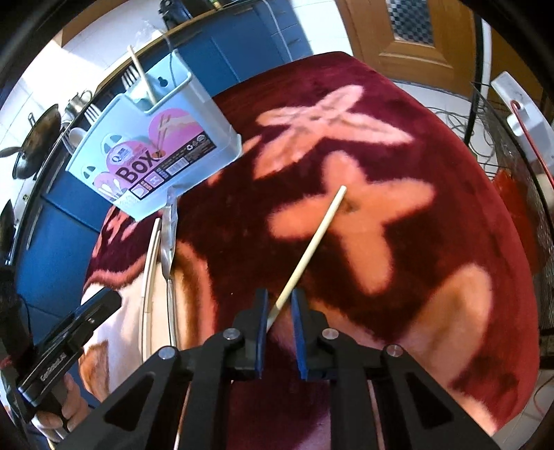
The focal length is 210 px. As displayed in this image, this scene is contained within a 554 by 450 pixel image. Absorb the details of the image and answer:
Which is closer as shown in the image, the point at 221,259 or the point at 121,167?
the point at 221,259

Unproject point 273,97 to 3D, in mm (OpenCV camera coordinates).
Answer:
(-6, -203, 252)

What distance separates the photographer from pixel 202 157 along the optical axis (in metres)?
0.201

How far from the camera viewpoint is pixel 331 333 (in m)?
0.080

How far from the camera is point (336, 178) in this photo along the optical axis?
145 millimetres

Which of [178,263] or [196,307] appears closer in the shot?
[196,307]

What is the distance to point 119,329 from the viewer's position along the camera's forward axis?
176 millimetres

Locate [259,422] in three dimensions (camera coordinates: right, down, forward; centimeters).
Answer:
(-1.1, 11.0, 9.3)

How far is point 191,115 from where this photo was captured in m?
0.161

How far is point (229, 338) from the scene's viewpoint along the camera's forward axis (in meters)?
0.077

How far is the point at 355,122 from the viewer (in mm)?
166

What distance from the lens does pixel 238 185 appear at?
18.4 centimetres

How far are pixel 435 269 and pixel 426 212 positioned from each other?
0.036 metres

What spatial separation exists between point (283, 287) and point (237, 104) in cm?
30.4

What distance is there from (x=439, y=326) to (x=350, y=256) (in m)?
0.067

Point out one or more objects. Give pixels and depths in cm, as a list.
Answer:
- loose wooden chopstick (312, 242): 12.9 cm

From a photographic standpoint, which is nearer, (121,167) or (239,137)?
(121,167)

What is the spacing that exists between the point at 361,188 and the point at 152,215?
0.240 m
